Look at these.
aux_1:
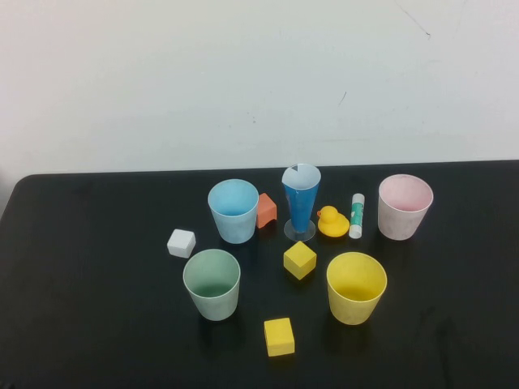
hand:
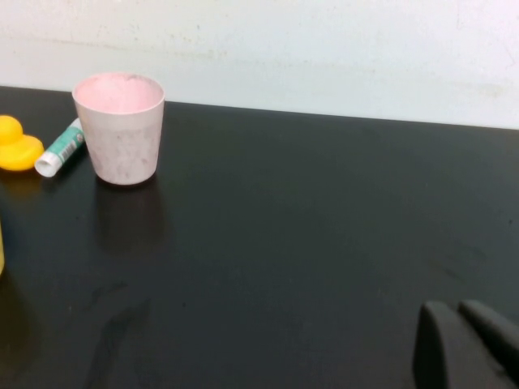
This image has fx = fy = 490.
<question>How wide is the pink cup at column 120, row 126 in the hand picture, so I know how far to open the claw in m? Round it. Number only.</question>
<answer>0.07</answer>
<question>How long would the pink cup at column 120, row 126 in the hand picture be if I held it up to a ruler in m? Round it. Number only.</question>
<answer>0.11</answer>
